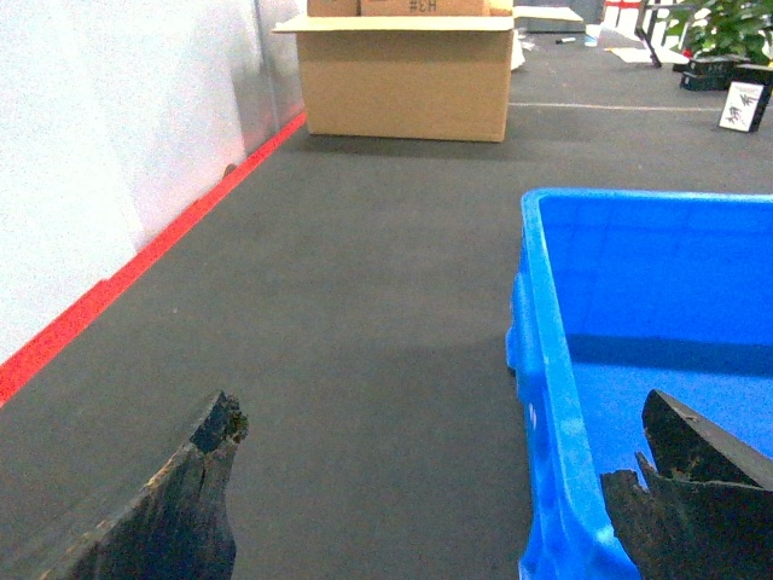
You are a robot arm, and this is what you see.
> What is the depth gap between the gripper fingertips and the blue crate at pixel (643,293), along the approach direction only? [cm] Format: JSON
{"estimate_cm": 34.0}
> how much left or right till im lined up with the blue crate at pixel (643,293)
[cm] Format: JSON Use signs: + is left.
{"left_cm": -23.2}
